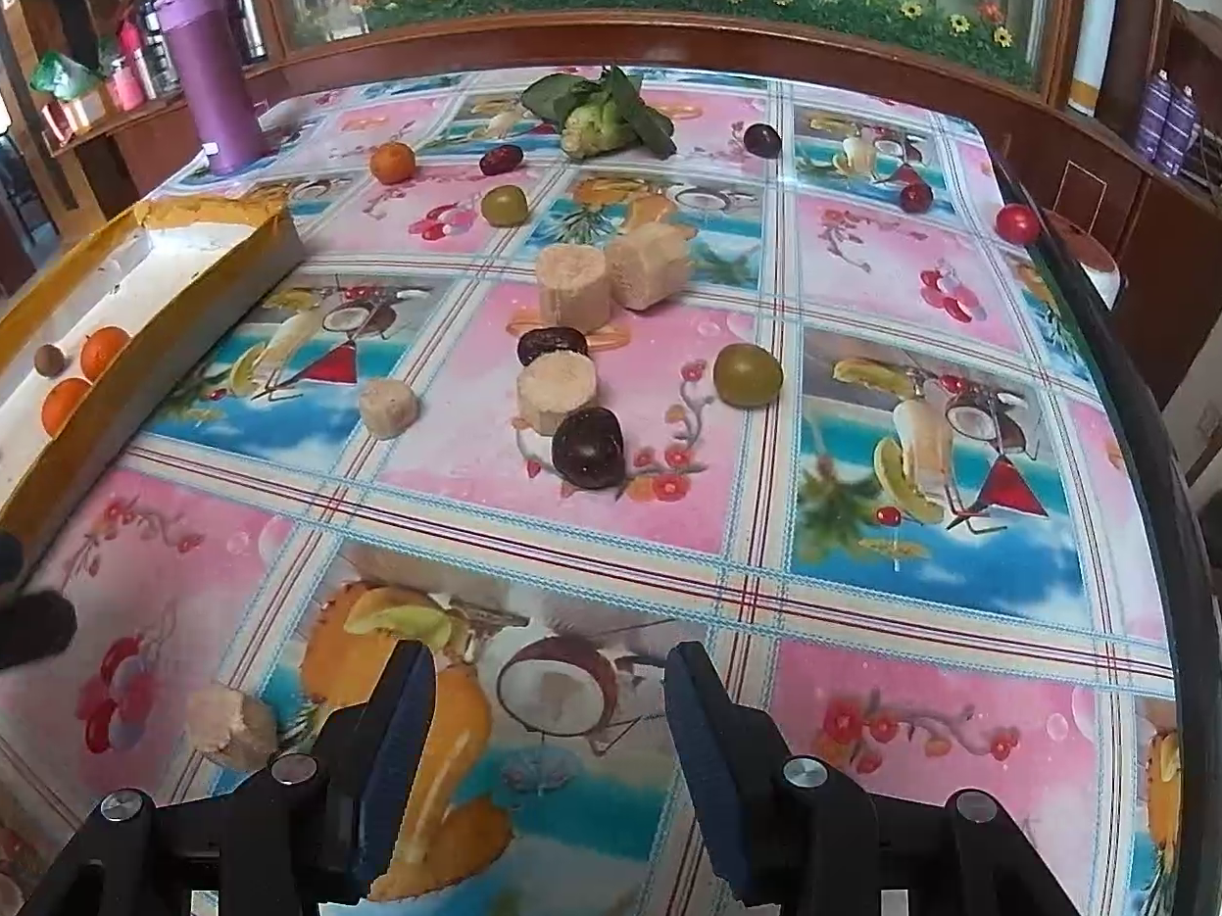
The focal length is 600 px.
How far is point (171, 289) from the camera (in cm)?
32.6
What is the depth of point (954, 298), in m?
0.251
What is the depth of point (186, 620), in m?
0.183
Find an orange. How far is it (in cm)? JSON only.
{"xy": [392, 161], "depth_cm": 36.1}
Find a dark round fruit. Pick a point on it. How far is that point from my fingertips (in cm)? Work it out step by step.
Where the fingertips would meet: pixel (547, 665), depth: about 12.9 cm
Dark round fruit: pixel (588, 444), depth: about 18.9 cm
Ahead = object depth - fingertip depth = 18.9 - 12.9 = 6.0 cm
Right of the fingertips: about 1.3 cm
Down from the fingertips: about -5.4 cm
Distance = sqrt(ahead^2 + right^2 + down^2) = sqrt(6.0^2 + 1.3^2 + (-5.4)^2) = 8.2 cm
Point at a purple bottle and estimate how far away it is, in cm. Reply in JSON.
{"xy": [218, 108], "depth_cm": 42.4}
